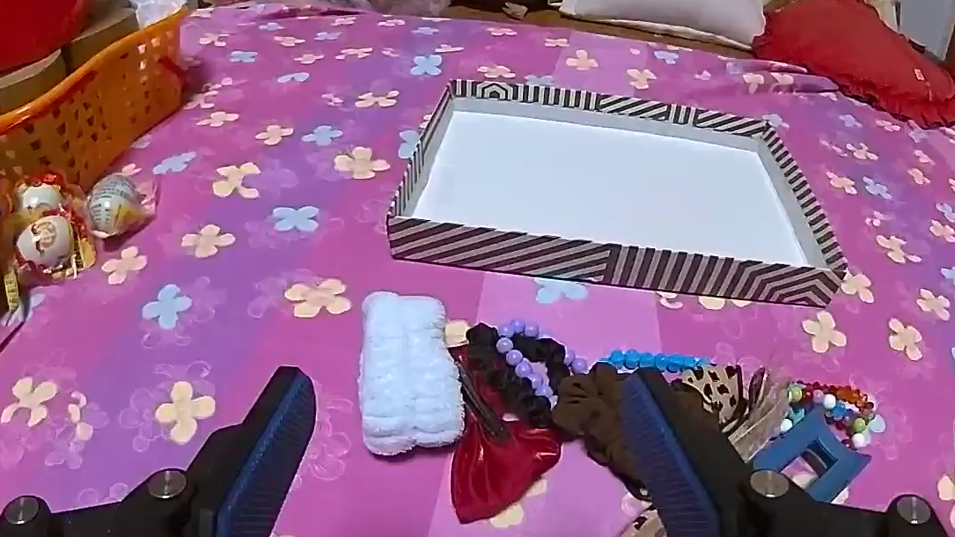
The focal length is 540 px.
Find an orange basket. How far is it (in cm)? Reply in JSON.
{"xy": [83, 121], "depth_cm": 41.0}
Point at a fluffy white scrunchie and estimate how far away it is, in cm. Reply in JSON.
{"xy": [411, 396], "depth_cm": 24.3}
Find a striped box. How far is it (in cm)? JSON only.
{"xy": [430, 241], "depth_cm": 35.6}
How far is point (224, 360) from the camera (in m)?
0.298
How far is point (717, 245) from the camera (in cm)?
38.7
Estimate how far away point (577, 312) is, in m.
0.338
